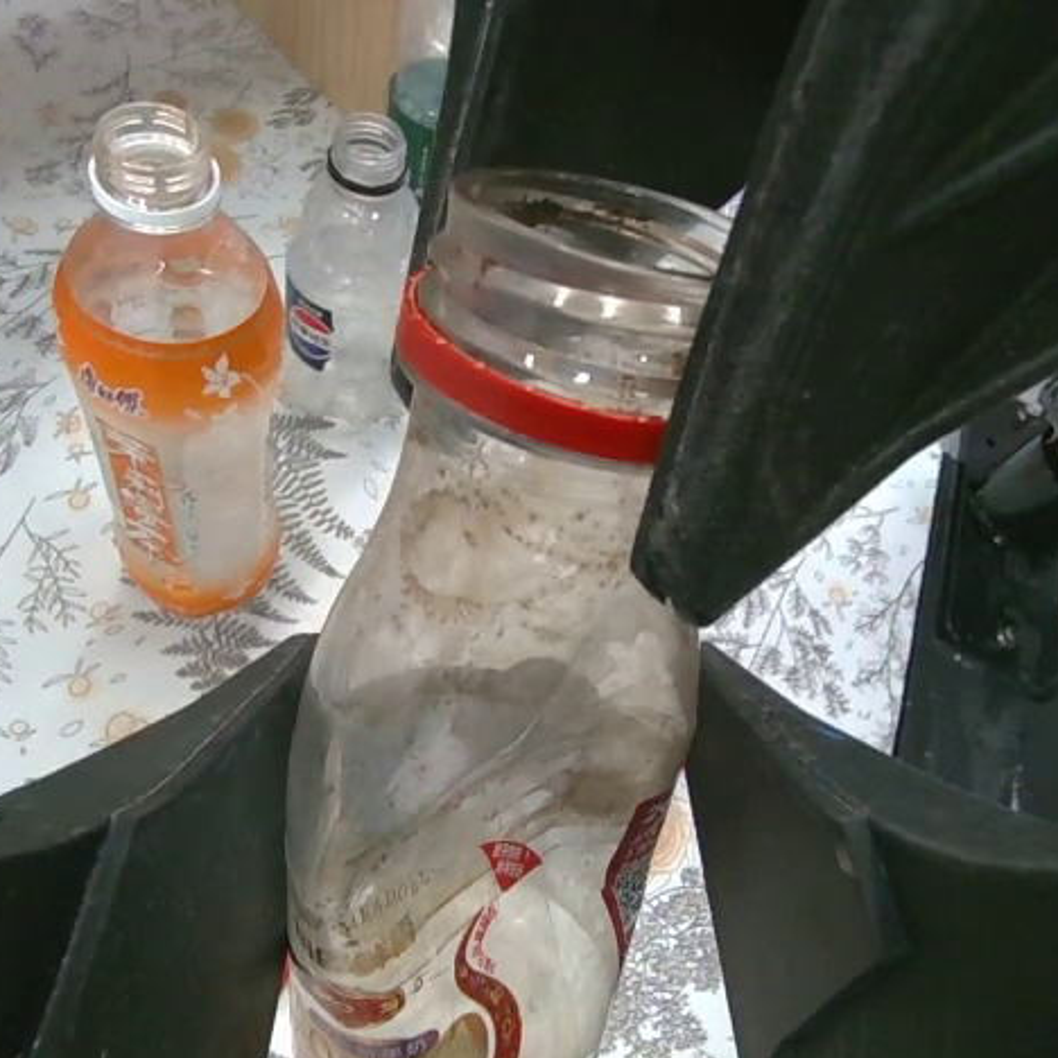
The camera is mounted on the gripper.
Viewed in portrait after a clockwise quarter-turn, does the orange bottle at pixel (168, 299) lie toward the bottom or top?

top

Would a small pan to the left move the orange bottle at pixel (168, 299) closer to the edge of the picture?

no

